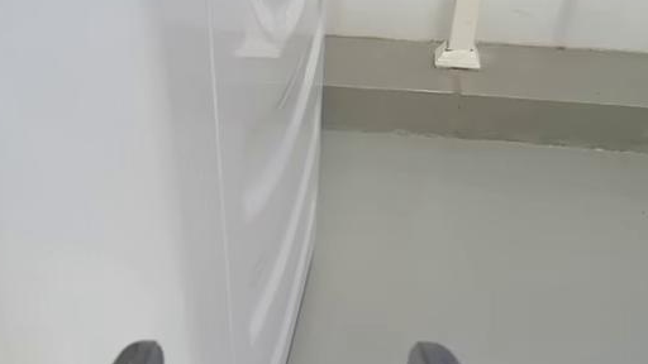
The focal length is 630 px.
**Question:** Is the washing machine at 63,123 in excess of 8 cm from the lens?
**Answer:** Yes

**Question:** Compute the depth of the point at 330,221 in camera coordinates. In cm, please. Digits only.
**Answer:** 74.8

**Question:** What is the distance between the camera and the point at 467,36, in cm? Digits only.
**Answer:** 98.8

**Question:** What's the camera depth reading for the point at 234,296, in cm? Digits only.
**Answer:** 28.1

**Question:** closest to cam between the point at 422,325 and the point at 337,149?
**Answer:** point at 422,325

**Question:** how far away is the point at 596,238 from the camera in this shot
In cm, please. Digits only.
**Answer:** 75.1

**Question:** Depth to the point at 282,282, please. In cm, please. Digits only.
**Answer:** 46.1

